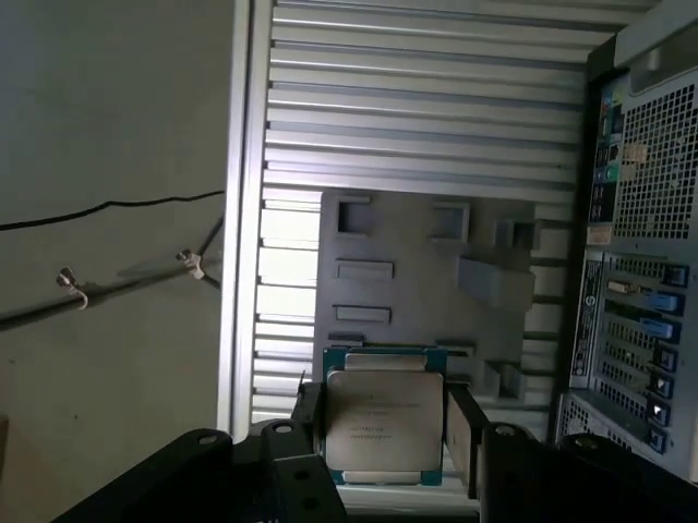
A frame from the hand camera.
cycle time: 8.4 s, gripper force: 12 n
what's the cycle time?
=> 8.4 s
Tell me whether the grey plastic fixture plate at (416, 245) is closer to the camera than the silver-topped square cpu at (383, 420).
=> No.
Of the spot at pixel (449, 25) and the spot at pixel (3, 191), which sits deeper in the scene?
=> The spot at pixel (3, 191).
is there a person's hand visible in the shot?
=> no, none visible
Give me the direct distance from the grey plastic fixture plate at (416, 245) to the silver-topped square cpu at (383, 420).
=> 11.7 in.
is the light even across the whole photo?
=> no, there's a bright glare patch and darker areas
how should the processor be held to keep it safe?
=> gently by its edges, without touching the contacts
